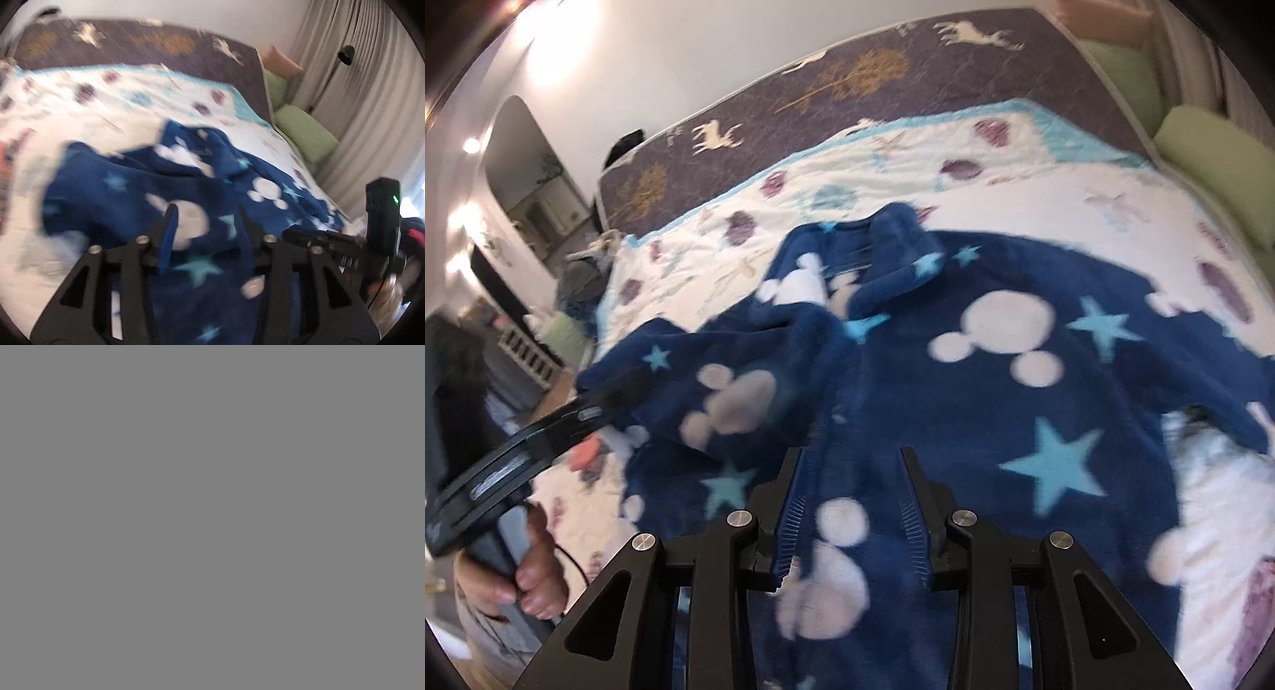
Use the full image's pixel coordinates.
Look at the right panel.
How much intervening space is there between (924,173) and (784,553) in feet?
2.333

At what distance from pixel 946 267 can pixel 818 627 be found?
27.1 cm

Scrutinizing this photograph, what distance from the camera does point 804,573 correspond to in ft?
0.482

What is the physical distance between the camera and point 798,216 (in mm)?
662

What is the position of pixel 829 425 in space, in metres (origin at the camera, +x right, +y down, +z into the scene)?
(-0.014, 0.031, 0.201)

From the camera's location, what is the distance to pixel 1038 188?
1.134ft

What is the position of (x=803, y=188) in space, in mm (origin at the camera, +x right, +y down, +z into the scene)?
(-115, -436, 678)

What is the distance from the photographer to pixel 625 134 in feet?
2.886

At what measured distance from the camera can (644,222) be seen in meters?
1.009

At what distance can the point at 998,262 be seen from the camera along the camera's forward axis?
0.235 meters

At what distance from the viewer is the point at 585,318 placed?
94.2cm

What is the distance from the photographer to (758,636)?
130 mm

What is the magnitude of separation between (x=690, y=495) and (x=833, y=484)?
0.123 metres

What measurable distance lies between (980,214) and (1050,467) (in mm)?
308

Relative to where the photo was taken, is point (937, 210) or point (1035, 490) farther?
point (937, 210)

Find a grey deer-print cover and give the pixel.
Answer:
[850,79]

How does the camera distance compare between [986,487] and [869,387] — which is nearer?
[986,487]

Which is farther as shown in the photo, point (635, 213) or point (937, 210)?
point (635, 213)
